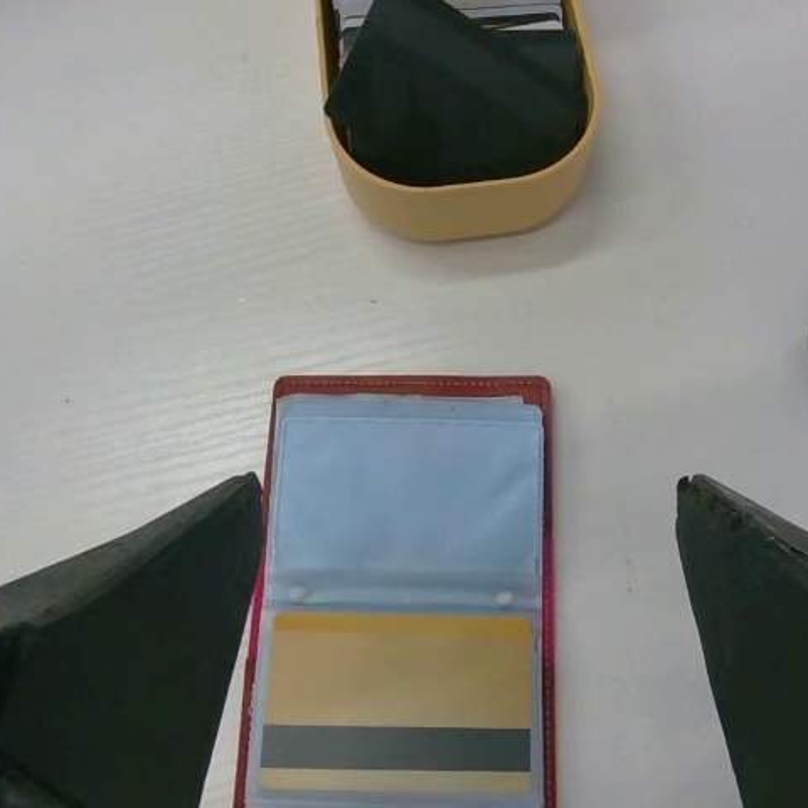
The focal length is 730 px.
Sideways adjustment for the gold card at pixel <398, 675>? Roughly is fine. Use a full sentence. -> The left/right gap between the gripper fingers and the gold card at pixel <398, 675> measures 2 cm left.
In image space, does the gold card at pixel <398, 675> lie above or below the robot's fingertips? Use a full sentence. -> In the image, the gold card at pixel <398, 675> is below the robot's fingertips.
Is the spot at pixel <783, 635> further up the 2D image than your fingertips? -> No.
